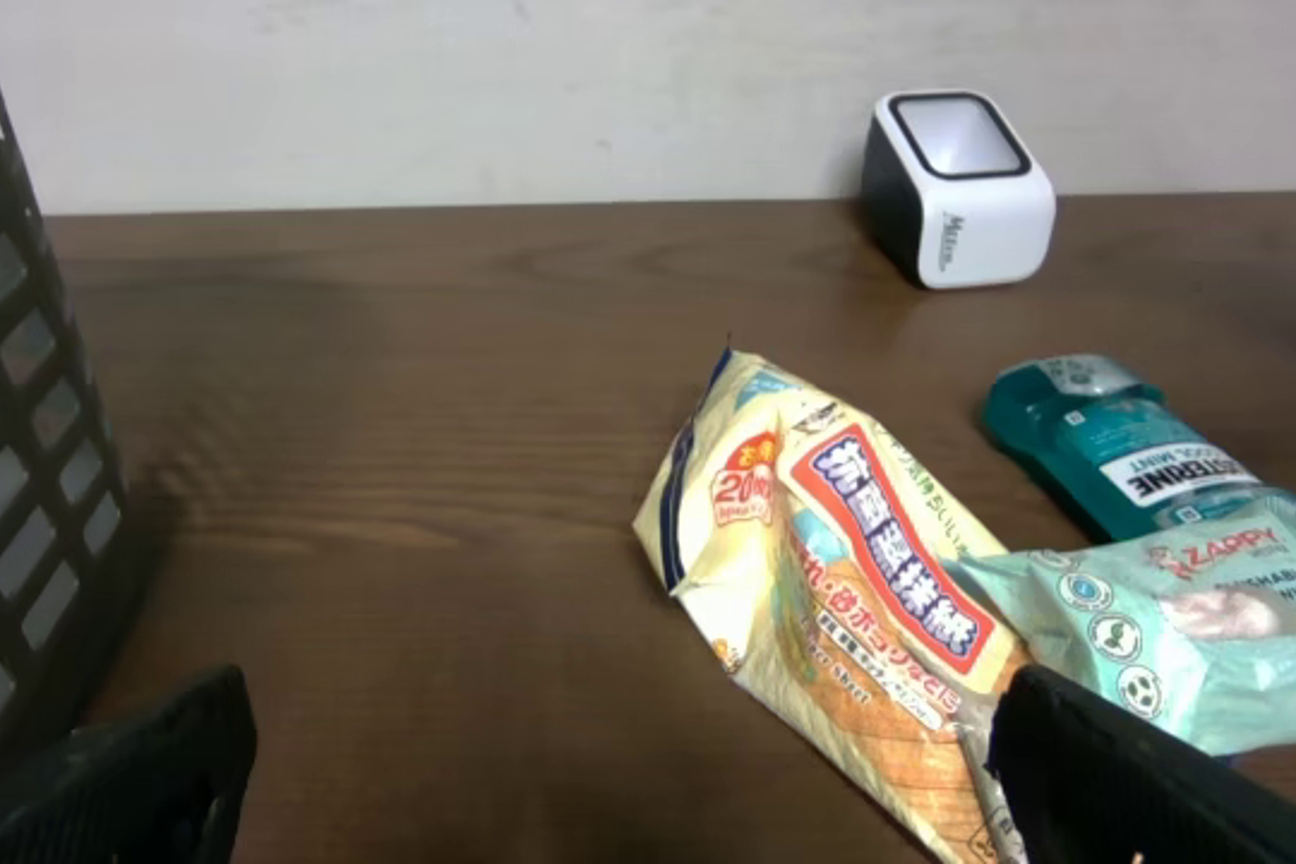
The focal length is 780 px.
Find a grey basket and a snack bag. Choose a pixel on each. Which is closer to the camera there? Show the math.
Grey basket: pixel (22, 452), depth: about 19.8 cm
Snack bag: pixel (795, 526), depth: about 24.1 cm
Comparison: 19.8 < 24.1
Answer: grey basket
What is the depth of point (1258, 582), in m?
0.231
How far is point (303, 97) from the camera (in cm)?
53.2
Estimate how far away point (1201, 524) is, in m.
0.254
